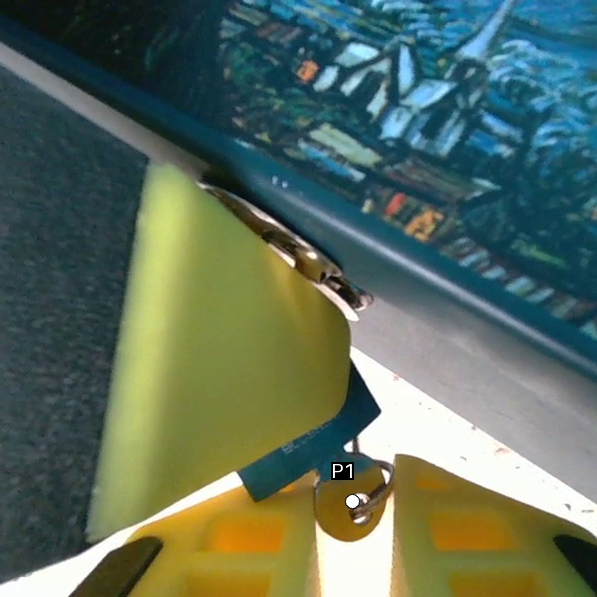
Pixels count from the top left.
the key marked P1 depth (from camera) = 8cm.
